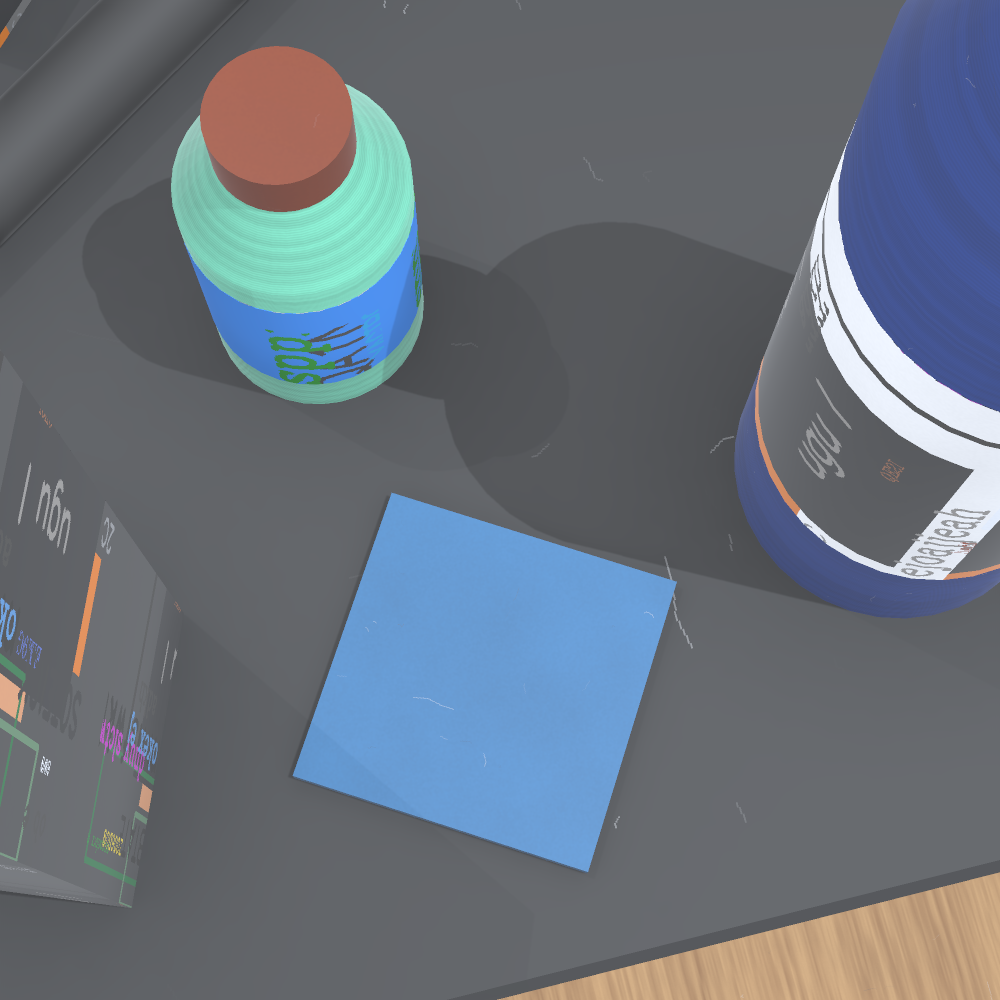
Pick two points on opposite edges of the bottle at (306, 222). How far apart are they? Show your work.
True size: about 5.0 cm
Endpoints: (192, 264), (412, 184)
Size in the image = sqrt((412 - 192)^2 + (264 - 184)^2) = 234 px
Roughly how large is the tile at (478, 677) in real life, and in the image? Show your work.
True size: about 7.1 cm
Endpoints: (342, 633), (631, 727)
Size in the image = sqrt((631 - 342)^2 + (727 - 633)^2) = 304 px
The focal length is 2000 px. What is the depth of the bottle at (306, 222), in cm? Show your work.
Depth = focal length * true size / size in the image = 2000 * 5.0 / 234 = 42.7 cm
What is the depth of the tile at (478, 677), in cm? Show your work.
Depth = focal length * true size / size in the image = 2000 * 7.1 / 304 = 46.7 cm
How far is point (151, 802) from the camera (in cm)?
46.0
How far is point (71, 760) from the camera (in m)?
0.374
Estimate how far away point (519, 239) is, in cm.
49.7
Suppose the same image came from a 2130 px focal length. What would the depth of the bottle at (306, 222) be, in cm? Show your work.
Depth = focal length * true size / size in the image = 2130 * 5.0 / 234 = 45.5 cm
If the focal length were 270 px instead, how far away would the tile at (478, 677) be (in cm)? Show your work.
Depth = focal length * true size / size in the image = 270 * 7.1 / 304 = 6.3 cm
